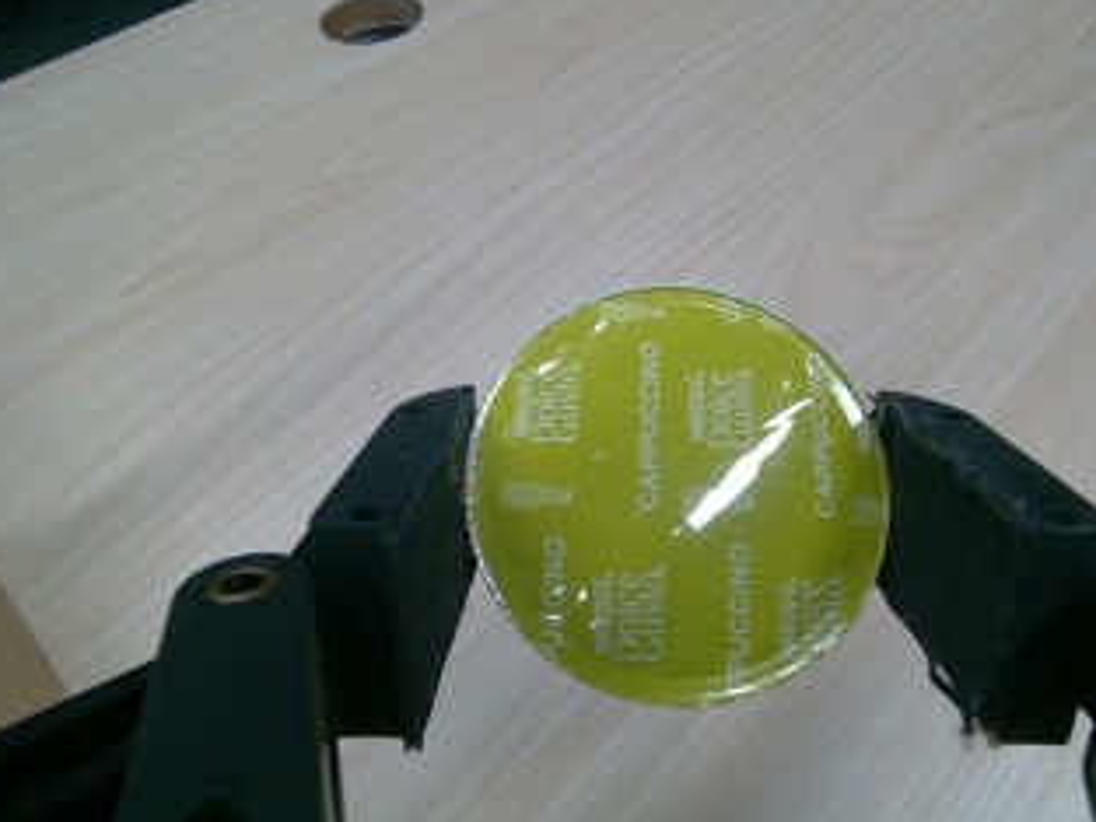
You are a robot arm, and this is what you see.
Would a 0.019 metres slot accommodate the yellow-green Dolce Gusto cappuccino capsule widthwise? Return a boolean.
False

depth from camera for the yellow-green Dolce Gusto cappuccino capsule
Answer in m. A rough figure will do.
About 0.08 metres.

